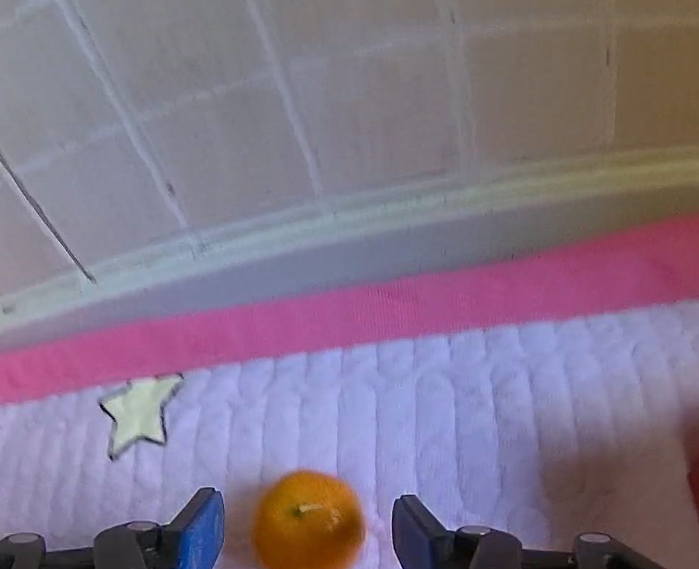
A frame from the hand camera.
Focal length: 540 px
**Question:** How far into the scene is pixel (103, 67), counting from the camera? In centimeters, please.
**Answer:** 21.4 cm

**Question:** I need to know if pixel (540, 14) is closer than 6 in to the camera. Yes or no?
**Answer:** No

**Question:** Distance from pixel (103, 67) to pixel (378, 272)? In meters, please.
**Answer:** 0.167 m

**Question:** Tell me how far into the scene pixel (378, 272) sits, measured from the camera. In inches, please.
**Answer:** 10.9 in

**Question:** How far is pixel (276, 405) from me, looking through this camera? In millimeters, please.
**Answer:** 233 mm

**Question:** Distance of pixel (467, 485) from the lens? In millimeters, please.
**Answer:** 192 mm

